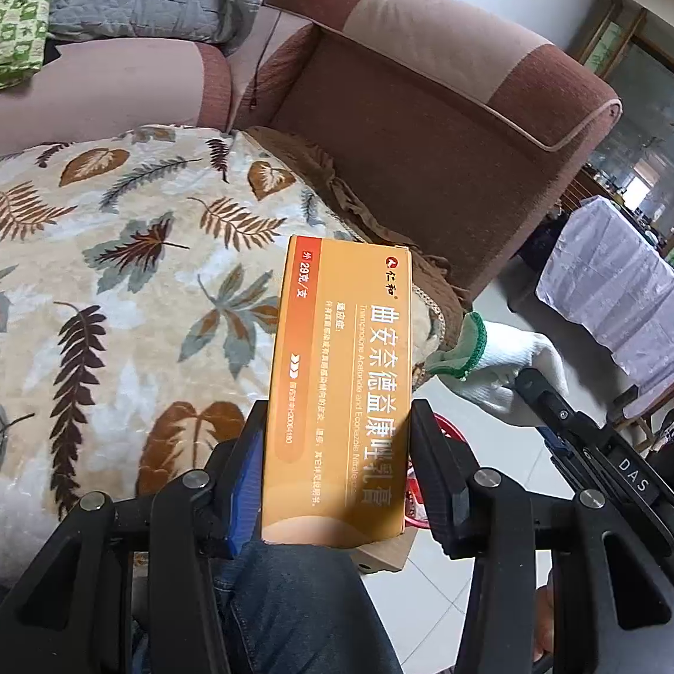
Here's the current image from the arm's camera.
the orange box near (342, 360), width
Answer in cm.
About 4.2 centimeters
Of the two, the leaf-patterned blanket near (78, 307) and the orange box near (342, 360), which is closest to the camera?
The orange box
